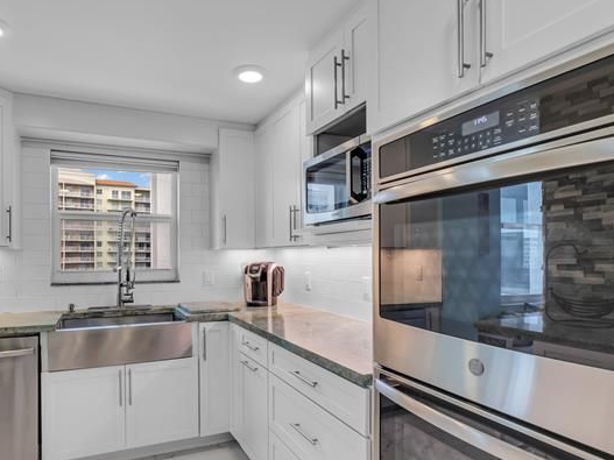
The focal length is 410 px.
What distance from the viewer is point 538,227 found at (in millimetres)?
855

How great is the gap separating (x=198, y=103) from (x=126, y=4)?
3.54 feet

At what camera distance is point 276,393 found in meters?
1.94

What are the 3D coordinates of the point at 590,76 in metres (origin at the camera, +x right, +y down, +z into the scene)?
(0.49, -0.27, 0.80)

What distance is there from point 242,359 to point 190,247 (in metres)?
1.21

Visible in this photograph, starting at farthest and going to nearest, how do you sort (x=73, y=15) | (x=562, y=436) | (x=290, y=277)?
(x=290, y=277) > (x=73, y=15) > (x=562, y=436)

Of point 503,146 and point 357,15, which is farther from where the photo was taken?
point 357,15

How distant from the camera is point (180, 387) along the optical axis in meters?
2.51

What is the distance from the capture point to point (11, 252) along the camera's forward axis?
8.68 feet

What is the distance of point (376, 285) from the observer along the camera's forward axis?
4.32 feet

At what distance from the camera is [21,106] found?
8.26 ft

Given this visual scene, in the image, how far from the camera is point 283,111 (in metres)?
2.72

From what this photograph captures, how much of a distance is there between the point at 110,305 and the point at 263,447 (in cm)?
163

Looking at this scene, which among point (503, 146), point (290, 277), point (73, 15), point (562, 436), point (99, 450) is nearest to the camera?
point (562, 436)

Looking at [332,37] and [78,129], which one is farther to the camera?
[78,129]

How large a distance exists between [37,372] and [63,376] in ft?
0.46

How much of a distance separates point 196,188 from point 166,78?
1.08m

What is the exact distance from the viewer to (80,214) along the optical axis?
294cm

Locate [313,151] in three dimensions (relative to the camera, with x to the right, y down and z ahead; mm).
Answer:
(24, -402, 2185)

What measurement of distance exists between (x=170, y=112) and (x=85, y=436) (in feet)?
7.32

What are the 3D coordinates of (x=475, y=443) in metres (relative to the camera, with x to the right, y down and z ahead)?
(0.38, 0.48, 0.93)

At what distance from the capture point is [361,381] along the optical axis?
1.29 meters

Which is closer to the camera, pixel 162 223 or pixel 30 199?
pixel 30 199
